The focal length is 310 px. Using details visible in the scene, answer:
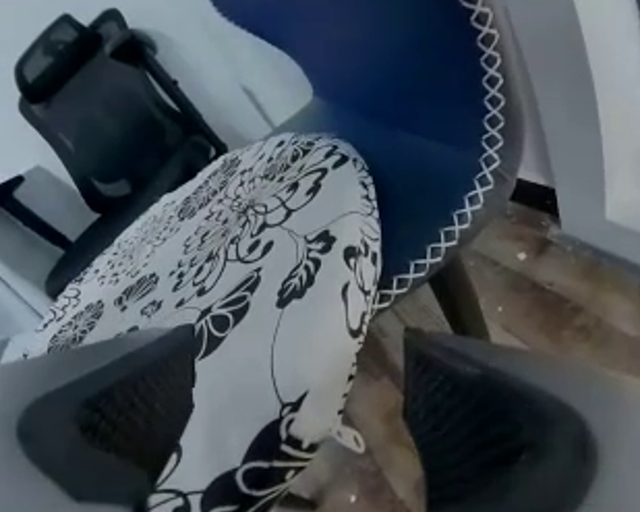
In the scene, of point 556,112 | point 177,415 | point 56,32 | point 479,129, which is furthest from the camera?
point 56,32

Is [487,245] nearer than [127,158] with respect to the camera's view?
Yes

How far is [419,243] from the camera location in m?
0.161

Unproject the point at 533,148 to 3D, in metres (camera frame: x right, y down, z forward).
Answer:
(0.357, -0.160, 0.446)

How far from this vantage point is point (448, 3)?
0.099 metres

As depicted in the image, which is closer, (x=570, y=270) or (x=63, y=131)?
(x=570, y=270)

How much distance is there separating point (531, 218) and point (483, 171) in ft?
1.763

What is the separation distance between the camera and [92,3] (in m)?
0.701

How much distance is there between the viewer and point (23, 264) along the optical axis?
1.994 feet

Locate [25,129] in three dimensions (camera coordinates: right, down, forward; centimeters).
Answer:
(-109.2, -40.5, 81.2)

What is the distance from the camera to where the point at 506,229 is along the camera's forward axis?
59.5cm

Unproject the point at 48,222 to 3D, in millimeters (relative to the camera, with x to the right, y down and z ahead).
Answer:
(-806, -57, 749)

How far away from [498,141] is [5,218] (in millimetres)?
1045

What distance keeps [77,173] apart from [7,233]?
338mm

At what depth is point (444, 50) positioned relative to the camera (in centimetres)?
12.2

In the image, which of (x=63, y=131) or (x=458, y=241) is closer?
(x=458, y=241)

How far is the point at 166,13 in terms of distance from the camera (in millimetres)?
821

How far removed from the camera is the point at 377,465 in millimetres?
551

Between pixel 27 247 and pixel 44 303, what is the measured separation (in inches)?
6.98

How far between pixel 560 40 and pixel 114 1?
4.234 feet

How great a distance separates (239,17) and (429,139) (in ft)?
1.151

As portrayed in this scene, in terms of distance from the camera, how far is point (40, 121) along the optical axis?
76.0cm

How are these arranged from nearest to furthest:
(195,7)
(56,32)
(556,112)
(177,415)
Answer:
(177,415)
(556,112)
(195,7)
(56,32)
